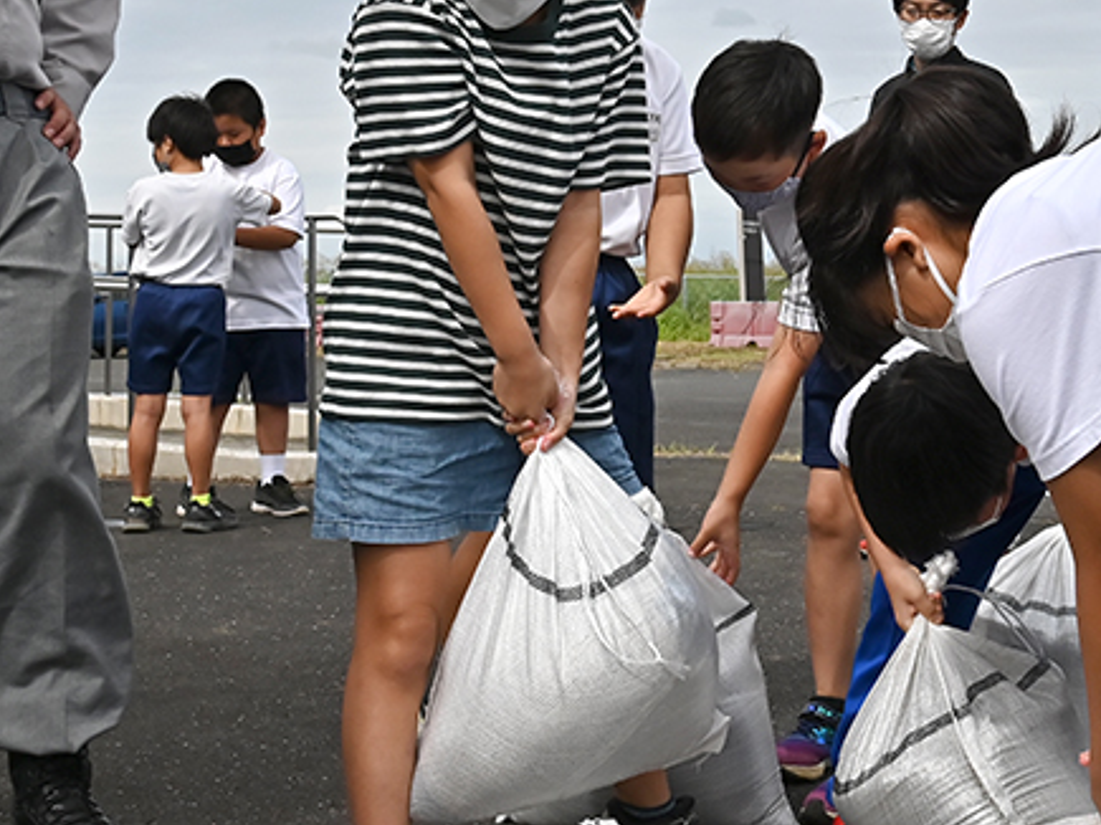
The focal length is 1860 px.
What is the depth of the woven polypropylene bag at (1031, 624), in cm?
318.8
